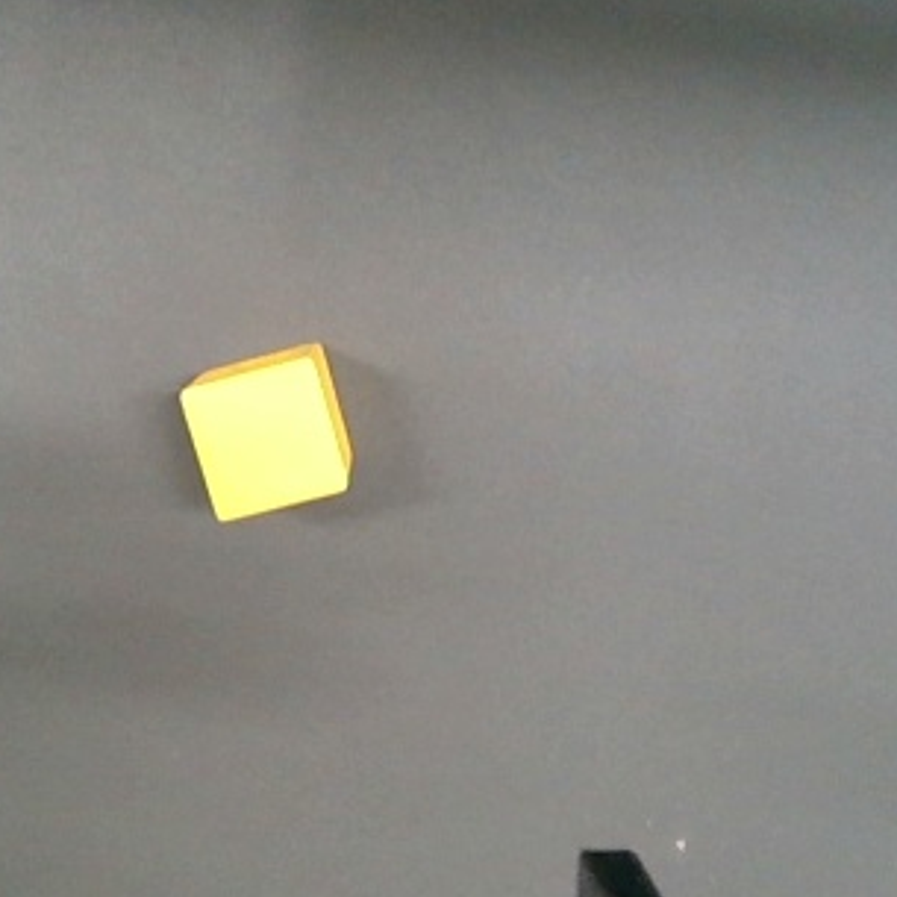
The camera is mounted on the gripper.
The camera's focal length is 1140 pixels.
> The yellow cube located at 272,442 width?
5.2 centimetres
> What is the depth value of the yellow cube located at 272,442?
40.2 centimetres
